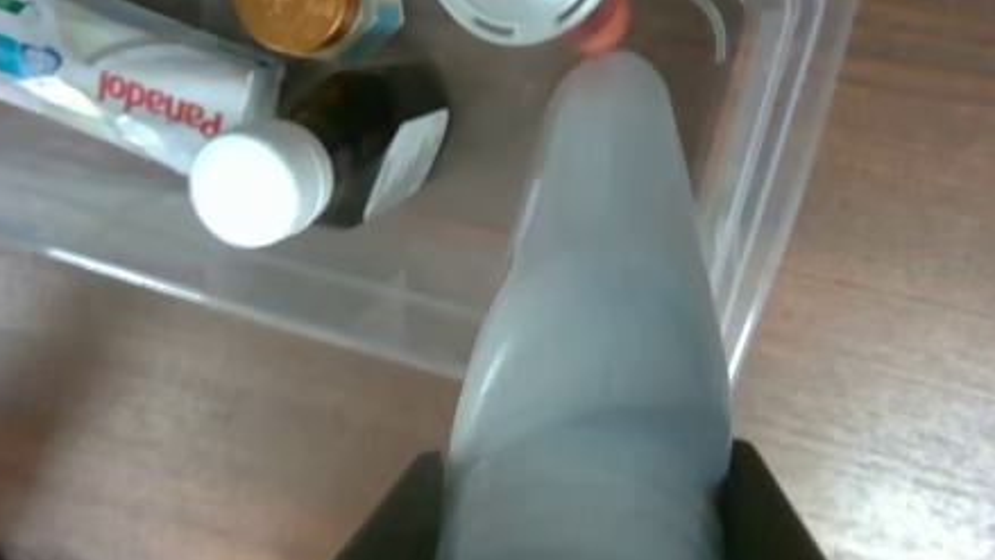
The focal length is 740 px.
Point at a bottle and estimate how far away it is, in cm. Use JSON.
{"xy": [320, 166], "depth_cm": 19.0}
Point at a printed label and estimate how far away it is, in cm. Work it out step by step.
Pixel: (415, 146)
Edges: (384, 210), (432, 114)
Span in pixels = √((432 - 384)² + (210 - 114)²) = 107 px
Physical span ≈ 3.6 cm
Distance = focal length · physical span / span in pixels = 740 · 3.6 / 107 = 24.9 cm
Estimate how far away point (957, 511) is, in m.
0.285
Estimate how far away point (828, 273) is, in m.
0.272
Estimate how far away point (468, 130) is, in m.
0.285
